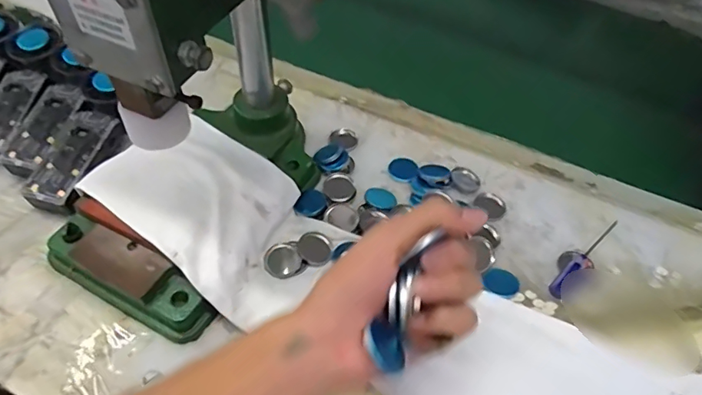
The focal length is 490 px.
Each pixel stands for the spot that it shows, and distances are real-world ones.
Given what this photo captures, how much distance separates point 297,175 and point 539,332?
9.97 inches

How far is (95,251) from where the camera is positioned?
39.8cm

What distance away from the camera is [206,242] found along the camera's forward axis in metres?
0.39

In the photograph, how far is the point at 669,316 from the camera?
0.39m

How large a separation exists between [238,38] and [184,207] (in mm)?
150

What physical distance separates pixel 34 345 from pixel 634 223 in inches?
21.28

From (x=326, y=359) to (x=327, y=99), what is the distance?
1.228 ft

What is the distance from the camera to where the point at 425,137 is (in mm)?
535

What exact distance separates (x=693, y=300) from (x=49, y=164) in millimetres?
581

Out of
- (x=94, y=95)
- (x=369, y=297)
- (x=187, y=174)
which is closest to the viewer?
(x=369, y=297)

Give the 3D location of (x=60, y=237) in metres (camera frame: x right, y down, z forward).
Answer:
(-0.249, 0.034, 0.416)

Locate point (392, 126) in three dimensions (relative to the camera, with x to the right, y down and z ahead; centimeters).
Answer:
(4.6, -7.9, 54.3)

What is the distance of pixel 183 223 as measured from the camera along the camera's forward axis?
395 millimetres

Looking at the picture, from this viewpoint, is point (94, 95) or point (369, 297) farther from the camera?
point (94, 95)

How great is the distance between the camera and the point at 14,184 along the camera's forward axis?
1.564 feet

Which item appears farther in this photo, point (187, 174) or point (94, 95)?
point (94, 95)

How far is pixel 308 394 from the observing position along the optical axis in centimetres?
25.7

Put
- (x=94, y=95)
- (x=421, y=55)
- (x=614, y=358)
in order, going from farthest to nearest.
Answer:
(x=421, y=55) → (x=94, y=95) → (x=614, y=358)

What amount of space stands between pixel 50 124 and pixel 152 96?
0.25m

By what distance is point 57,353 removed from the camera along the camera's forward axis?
37.6cm

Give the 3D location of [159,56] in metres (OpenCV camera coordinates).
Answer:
(-0.109, -0.080, 0.275)

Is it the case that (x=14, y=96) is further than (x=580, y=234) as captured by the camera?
Yes

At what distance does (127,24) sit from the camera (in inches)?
10.20
